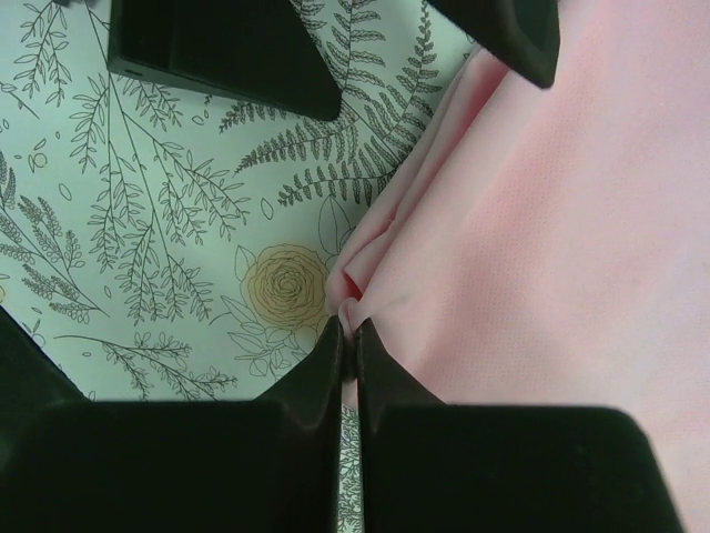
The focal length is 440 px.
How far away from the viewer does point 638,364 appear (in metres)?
0.192

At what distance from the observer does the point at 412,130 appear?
7.06 inches

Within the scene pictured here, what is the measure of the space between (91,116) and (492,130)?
165 mm

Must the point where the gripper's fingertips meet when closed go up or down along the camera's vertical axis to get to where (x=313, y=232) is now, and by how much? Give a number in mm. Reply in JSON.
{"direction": "up", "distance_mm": 36}

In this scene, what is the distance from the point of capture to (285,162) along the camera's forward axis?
0.603 feet

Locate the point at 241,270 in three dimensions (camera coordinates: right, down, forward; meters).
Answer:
(-0.051, 0.000, 0.194)

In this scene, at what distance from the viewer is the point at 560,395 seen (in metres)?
0.195

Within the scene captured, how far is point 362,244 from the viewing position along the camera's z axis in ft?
0.564

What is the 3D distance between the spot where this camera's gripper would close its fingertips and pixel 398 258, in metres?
0.035

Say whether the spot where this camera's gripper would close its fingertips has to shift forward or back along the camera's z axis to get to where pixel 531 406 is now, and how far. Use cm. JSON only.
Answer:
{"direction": "back", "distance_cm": 11.5}

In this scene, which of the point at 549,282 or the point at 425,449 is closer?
the point at 425,449

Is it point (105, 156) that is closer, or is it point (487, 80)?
point (487, 80)

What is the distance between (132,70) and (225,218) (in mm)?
67

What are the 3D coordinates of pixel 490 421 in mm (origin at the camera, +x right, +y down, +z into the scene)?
(10, 11, 33)

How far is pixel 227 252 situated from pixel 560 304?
0.480ft

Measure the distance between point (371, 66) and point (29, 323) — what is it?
0.638 ft

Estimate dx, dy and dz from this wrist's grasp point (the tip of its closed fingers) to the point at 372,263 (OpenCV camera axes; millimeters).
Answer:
(8, -22, 19)

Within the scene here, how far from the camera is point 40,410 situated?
0.696ft

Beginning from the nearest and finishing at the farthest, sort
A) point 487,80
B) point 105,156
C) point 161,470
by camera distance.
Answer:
point 161,470 < point 487,80 < point 105,156

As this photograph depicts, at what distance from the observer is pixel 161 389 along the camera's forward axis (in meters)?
0.207

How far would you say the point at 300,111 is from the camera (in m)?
0.165

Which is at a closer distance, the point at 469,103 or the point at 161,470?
the point at 161,470

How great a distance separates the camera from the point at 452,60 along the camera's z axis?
0.173 metres

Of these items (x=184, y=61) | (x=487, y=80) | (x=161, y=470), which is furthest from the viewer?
(x=487, y=80)

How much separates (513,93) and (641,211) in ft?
0.244

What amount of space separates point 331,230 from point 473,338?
0.078 metres

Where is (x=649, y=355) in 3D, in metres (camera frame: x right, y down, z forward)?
(0.130, 0.037, 0.191)
